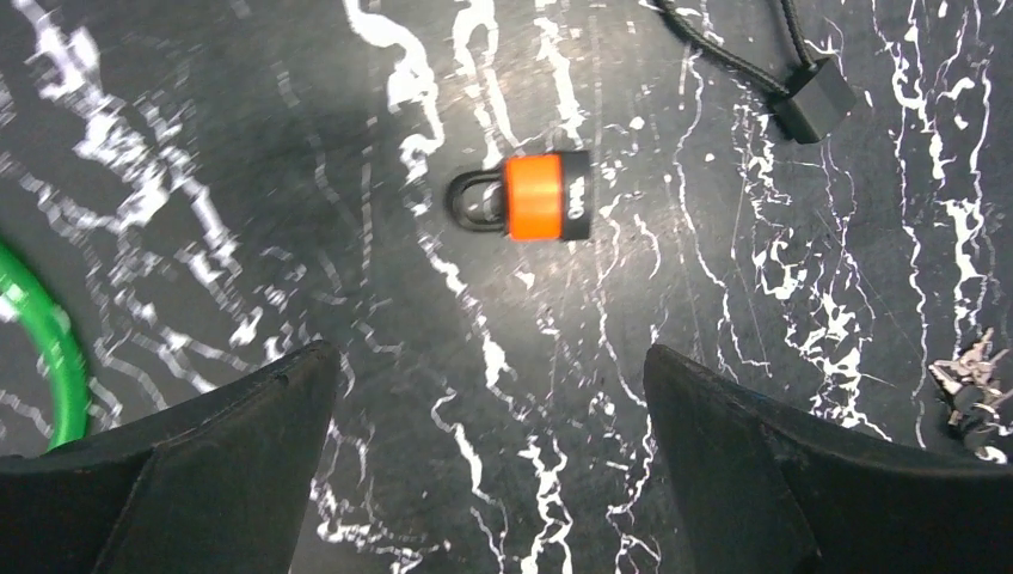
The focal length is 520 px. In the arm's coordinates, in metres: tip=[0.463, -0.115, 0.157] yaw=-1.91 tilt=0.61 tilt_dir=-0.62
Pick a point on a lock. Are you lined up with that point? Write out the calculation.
Lock: pixel (546, 191)
Going straight down, the gripper lands at: (443, 251)
Gap right in the image: about 0.049 m
Gap up in the image: about 0.033 m
Image right, in the arm's axes = (cos(yaw), sin(yaw)) = (cos(-1.91), sin(-1.91)) = (-0.333, -0.943)
Image up, in the arm's axes = (-sin(yaw), cos(yaw)) = (0.943, -0.333)
Move = gap right * image right + gap up * image up = 0.049 * (-0.333, -0.943) + 0.033 * (0.943, -0.333) = (0.015, -0.057) m
New position = tip + move = (0.463, -0.115) + (0.015, -0.057) = (0.478, -0.172) m
Length of the move = sqrt(0.015^2 + (-0.057)^2) = 0.059 m
Lined up (within 0.02 m)? 0.059 >= 0.02, so no
